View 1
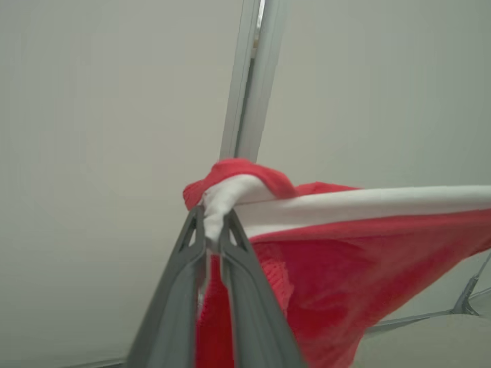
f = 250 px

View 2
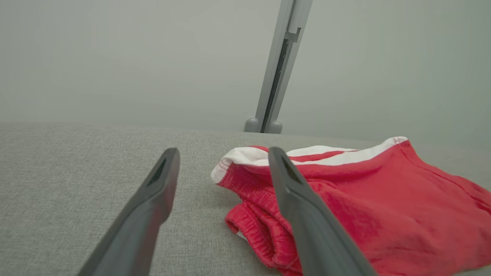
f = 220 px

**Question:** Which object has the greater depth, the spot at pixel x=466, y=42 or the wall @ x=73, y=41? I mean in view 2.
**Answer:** spot at pixel x=466, y=42

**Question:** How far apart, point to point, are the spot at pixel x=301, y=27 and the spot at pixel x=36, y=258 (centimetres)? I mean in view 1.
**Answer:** 61.2

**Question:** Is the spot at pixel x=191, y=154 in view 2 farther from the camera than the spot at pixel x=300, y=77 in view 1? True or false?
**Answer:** false

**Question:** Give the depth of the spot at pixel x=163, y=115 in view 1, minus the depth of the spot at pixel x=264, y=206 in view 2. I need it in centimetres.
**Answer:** 23.4

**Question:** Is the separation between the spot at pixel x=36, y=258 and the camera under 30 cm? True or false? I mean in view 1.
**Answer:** false

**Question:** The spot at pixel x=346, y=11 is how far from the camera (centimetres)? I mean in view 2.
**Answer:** 57.0

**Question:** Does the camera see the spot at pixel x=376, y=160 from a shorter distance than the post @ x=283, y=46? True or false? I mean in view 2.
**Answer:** true

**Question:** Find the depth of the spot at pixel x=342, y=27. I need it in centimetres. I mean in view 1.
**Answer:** 48.8

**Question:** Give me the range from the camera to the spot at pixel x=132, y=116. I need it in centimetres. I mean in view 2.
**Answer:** 63.3

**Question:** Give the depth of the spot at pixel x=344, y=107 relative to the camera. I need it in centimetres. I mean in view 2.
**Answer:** 72.2

